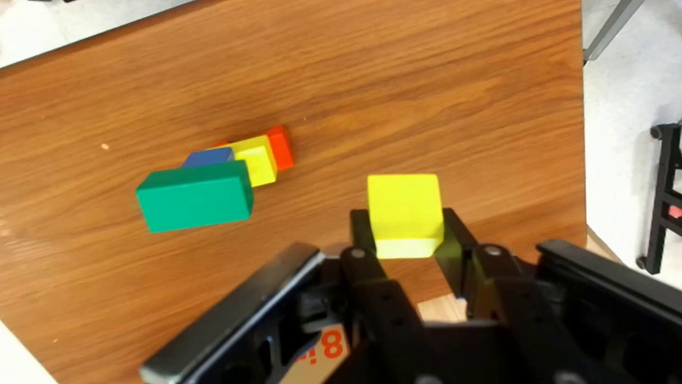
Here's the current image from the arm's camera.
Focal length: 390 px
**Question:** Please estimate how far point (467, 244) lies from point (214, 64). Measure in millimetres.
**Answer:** 248 millimetres.

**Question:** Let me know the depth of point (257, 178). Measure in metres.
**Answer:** 0.284 metres.

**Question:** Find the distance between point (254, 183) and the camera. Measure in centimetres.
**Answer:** 28.6 centimetres.

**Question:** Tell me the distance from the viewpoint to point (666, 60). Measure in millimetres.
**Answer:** 1157 millimetres.

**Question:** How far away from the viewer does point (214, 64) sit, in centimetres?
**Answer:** 30.3 centimetres.

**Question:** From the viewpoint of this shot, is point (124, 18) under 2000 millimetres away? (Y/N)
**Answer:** Y.

